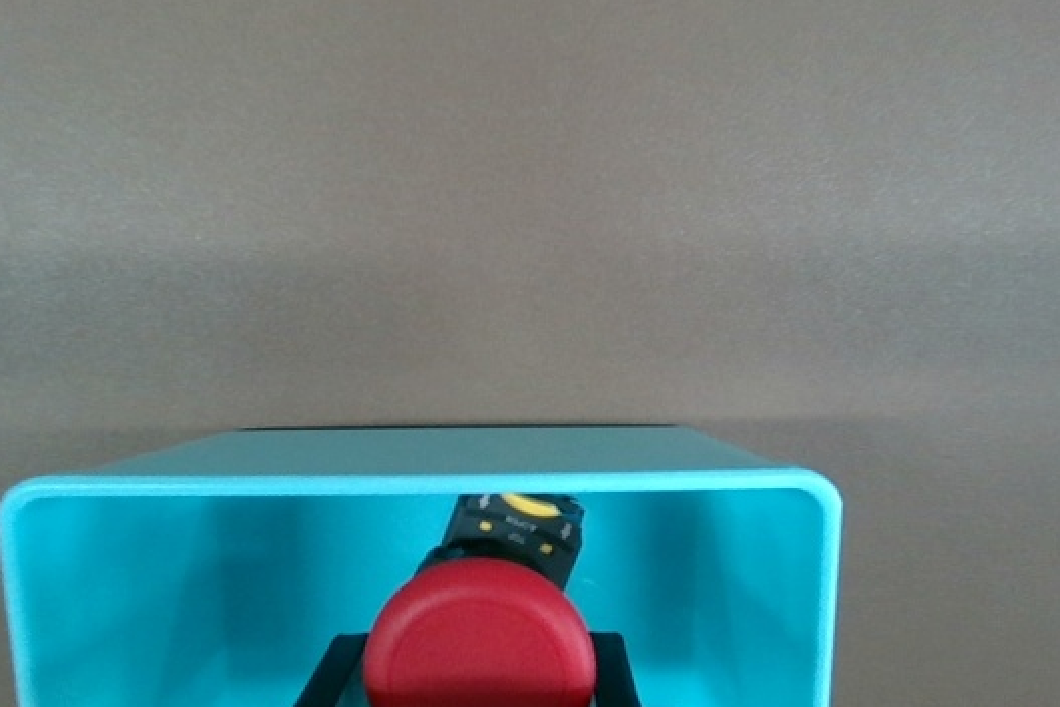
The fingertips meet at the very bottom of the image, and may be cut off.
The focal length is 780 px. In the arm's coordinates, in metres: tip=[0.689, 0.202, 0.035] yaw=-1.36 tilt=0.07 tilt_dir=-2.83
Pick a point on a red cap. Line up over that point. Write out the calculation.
Red cap: at (478, 653)
Spot straight below the gripper: (479, 676)
Gap right in the image ≈ 0.002 m
Gap up in the image ≈ 0.021 m
Image right, in the arm's axes = (cos(yaw), sin(yaw)) = (cos(-1.36), sin(-1.36)) = (0.209, -0.978)
Image up, in the arm's axes = (-sin(yaw), cos(yaw)) = (0.978, 0.209)
Move = gap right × image right + gap up × image up = 0.002 × (0.209, -0.978) + 0.021 × (0.978, 0.209) = (0.021, 0.002) m
Target = tip + move = (0.689, 0.202) + (0.021, 0.002) = (0.710, 0.204) m
Distance to move = √(0.021² + 0.002²) = 0.021 m
Lined up already (within 0.02 m)? 0.021 ≥ 0.02, so no
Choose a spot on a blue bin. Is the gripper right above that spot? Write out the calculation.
Blue bin: at (185, 579)
Spot straight below the gripper: (479, 676)
Gap right in the image ≈ -0.073 m
Gap up in the image ≈ 0.012 m
Image right, in the arm's axes = (cos(yaw), sin(yaw)) = (cos(-1.36), sin(-1.36)) = (0.209, -0.978)
Image up, in the arm's axes = (-sin(yaw), cos(yaw)) = (0.978, 0.209)
Move = gap right × image right + gap up × image up = -0.073 × (0.209, -0.978) + 0.012 × (0.978, 0.209) = (-0.004, 0.074) m
Target = tip + move = (0.689, 0.202) + (-0.004, 0.074) = (0.685, 0.276) m
Distance to move = √((-0.004)² + 0.074²) = 0.074 m
Lined up (within 0.02 m)? 0.074 ≥ 0.02, so no
